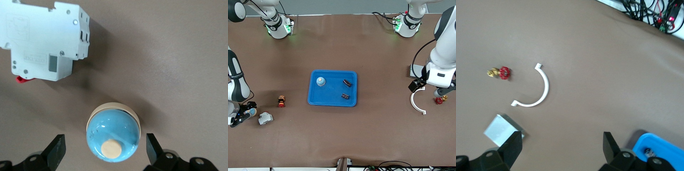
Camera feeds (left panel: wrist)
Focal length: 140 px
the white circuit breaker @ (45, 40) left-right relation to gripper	left
